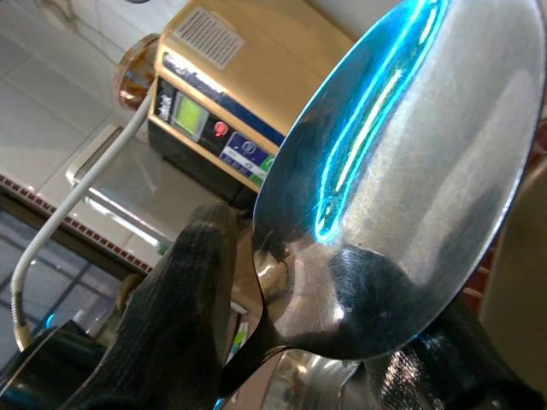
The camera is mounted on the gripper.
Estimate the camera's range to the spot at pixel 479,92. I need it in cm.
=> 6.8
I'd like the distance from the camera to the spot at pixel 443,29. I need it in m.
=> 0.078
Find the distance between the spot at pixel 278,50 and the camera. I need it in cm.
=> 31.4
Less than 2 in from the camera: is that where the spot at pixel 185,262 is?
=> No
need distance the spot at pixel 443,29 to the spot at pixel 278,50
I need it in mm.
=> 258
